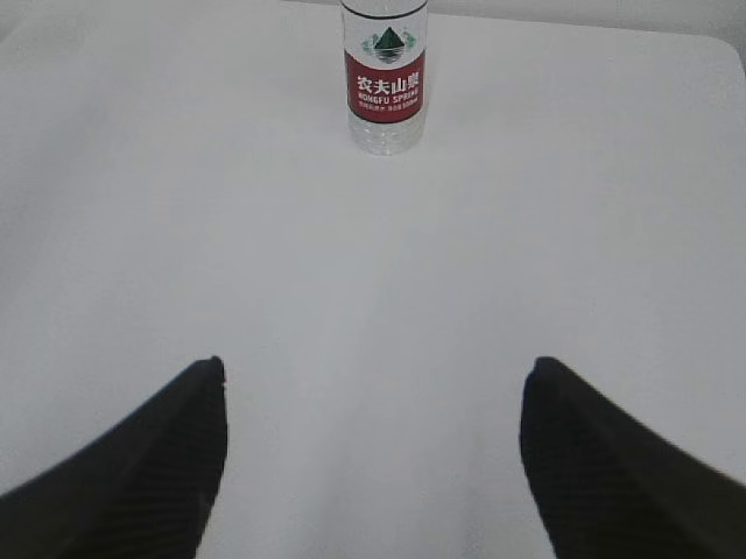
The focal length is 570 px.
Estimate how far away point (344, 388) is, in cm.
35.9
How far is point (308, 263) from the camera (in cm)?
41.9
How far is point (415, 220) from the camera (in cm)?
44.1
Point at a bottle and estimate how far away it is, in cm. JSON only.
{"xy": [385, 29], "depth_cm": 39.3}
